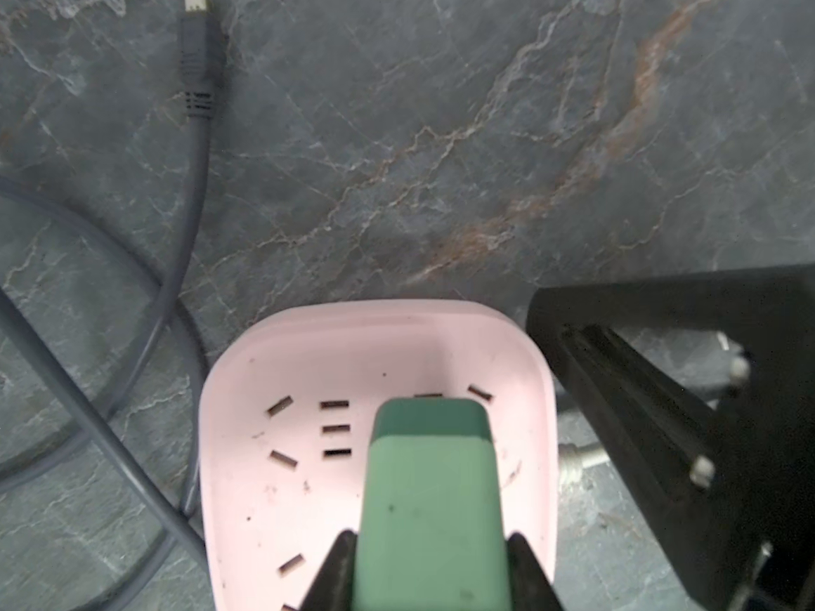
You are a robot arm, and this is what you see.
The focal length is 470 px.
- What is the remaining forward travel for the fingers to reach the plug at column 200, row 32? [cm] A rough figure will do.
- 9 cm
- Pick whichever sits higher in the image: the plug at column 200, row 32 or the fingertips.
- the plug at column 200, row 32
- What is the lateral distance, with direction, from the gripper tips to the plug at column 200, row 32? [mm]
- left by 65 mm
